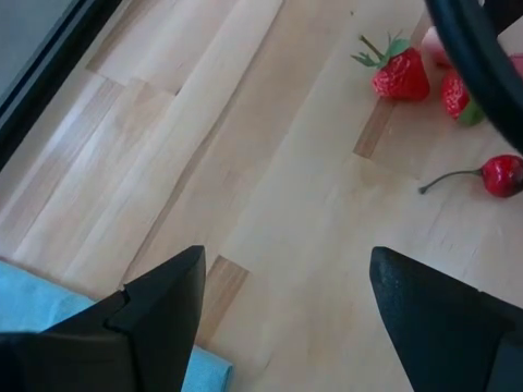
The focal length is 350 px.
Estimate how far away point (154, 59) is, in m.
0.273
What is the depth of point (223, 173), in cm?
23.5
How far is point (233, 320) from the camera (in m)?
0.207
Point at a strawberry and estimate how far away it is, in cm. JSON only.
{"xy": [400, 80], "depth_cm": 20.8}
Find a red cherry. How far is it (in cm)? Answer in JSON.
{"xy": [505, 173], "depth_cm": 18.6}
